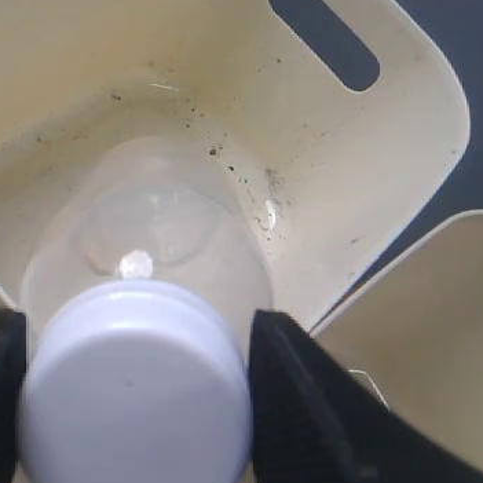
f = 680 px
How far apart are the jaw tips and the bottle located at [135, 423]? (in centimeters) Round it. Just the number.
2
